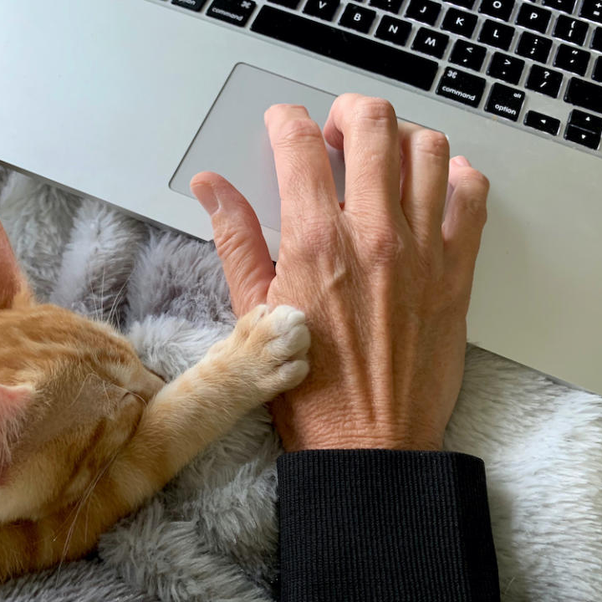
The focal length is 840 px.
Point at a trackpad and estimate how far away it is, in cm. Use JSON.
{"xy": [249, 138], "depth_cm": 40.3}
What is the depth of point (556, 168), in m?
0.395
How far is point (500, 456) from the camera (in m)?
0.360
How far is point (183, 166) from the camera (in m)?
0.393
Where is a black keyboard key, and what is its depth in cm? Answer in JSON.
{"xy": [345, 48], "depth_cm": 41.6}
